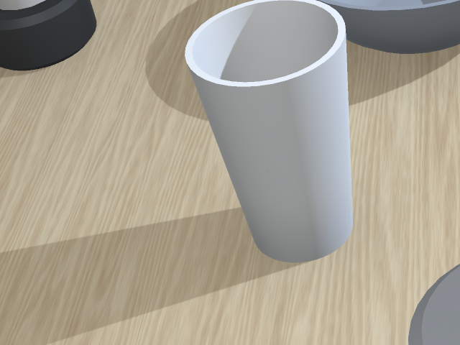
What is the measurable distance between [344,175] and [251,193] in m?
0.041

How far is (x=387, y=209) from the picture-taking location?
0.526 m

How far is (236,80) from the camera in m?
0.502

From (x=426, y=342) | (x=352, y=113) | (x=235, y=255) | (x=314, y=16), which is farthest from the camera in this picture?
(x=352, y=113)

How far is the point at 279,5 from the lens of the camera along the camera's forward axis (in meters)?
0.488

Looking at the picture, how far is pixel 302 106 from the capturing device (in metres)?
0.450

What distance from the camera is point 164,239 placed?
539 mm

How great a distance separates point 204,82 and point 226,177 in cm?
12.1

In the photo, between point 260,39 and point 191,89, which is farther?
point 191,89

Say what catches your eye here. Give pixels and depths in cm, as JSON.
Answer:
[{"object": "cup", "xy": [281, 120], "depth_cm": 45.2}]

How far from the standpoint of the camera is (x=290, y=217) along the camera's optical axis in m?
0.490

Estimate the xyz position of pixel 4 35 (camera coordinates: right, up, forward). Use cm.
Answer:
(-12.9, 7.9, 66.5)

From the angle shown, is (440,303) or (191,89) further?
(191,89)

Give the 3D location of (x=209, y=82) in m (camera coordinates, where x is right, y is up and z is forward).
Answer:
(-0.008, 0.035, 0.450)

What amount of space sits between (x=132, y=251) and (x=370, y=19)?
0.163m

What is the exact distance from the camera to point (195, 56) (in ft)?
1.553

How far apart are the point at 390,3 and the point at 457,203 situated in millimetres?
175

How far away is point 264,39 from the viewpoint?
0.498m
